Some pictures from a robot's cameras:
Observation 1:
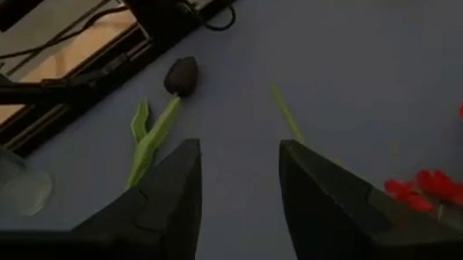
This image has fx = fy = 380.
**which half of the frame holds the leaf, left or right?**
left

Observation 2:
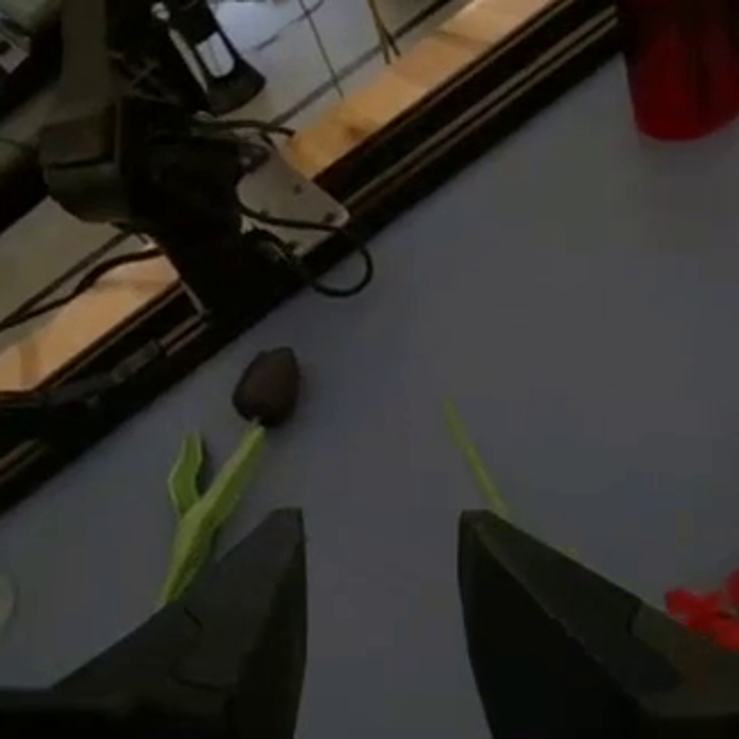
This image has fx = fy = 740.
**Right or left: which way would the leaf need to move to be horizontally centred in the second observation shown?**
right

